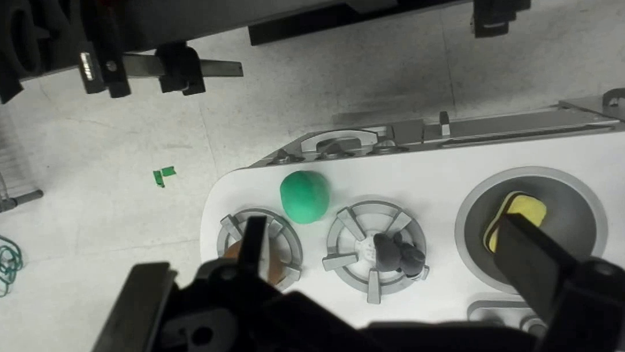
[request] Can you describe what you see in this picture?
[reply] I see a white toy kitchen counter from above, with two grey burners, a rounded green object, a small dark item on one burner and a yellow item in a round grey sink, with dark gripper parts at the edge of the view.
[request] Tell me the distance between the camera and pixel <3, 51>.
[reply] It's about 37 cm away.
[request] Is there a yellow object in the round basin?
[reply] Yes, there is.
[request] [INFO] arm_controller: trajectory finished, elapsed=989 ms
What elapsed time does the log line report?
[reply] 989 ms
